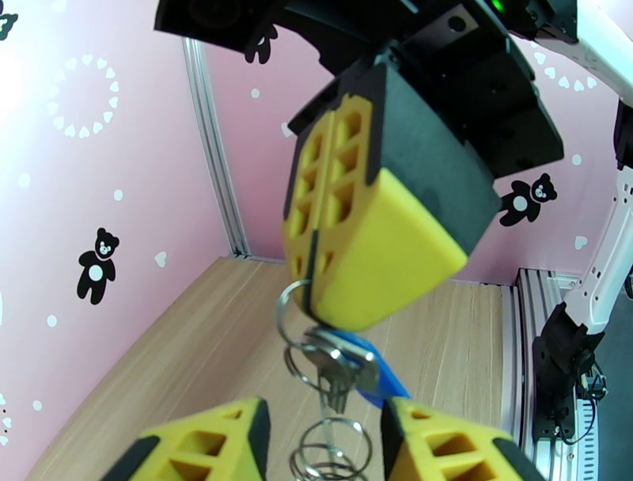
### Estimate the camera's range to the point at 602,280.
270 millimeters

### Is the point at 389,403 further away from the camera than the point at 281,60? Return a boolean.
false

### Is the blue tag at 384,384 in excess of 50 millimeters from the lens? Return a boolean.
true

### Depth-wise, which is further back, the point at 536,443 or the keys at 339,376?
the point at 536,443

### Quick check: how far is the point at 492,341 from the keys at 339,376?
506 millimeters

